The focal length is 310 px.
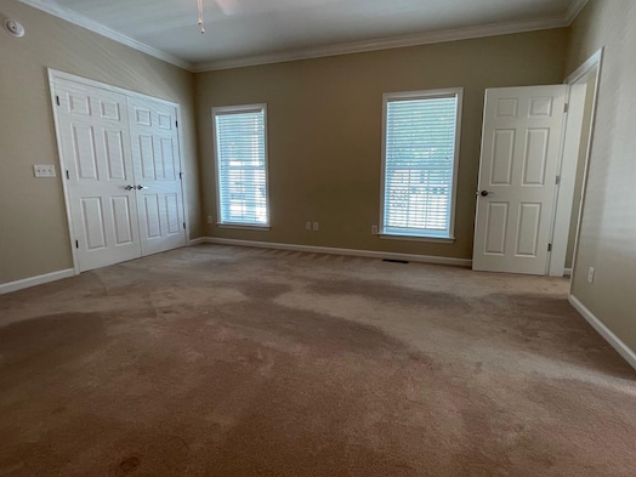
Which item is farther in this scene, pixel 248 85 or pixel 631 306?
pixel 248 85

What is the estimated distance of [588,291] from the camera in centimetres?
239

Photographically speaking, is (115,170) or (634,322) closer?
(634,322)

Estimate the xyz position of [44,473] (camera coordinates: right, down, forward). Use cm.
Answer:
(-102, 89, 129)

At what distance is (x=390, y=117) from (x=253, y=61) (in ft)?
7.33

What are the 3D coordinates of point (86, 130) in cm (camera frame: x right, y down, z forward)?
(-266, -126, 382)

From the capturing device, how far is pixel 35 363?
6.74ft

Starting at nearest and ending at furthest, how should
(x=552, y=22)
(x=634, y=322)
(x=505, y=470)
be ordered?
(x=505, y=470) < (x=634, y=322) < (x=552, y=22)

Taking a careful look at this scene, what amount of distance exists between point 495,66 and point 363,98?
161 centimetres

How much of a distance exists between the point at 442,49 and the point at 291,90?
207 cm

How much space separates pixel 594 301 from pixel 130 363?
10.8 ft

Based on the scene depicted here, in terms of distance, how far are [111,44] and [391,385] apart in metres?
4.91

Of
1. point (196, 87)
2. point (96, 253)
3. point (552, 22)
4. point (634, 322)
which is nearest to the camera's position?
point (634, 322)

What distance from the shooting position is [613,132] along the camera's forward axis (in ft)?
6.90

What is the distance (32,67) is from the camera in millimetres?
3325

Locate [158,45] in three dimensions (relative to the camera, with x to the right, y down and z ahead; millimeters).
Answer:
(-2137, -2628, 4349)

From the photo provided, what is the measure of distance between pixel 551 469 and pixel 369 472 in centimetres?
71

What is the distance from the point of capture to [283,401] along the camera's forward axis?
5.31ft

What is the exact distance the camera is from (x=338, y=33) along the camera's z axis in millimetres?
3731

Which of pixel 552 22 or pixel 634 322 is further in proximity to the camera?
pixel 552 22

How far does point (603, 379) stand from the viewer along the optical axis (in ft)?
5.48

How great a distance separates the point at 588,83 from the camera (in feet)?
10.2

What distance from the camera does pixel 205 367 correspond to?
194 cm
